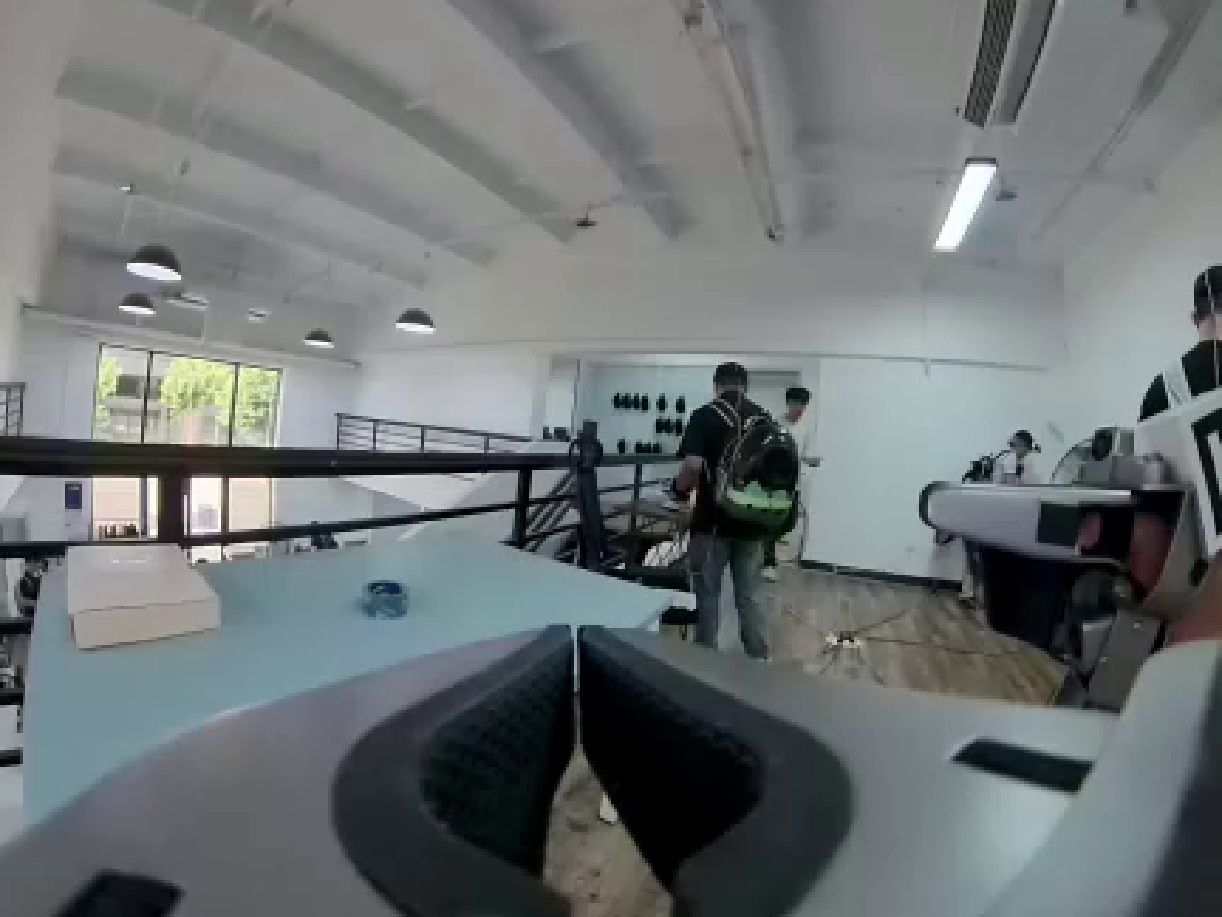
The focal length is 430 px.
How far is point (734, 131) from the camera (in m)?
2.61
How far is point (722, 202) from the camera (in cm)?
400.2
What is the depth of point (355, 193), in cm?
417.7
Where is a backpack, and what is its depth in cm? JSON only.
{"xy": [739, 479], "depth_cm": 182.2}
